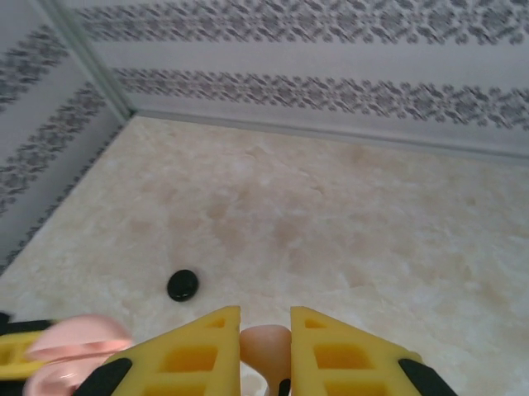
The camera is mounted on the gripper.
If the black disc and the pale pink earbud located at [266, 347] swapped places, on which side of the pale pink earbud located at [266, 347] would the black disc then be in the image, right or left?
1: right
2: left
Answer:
1
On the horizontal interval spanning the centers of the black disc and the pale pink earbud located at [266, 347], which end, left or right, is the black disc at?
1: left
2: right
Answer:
1
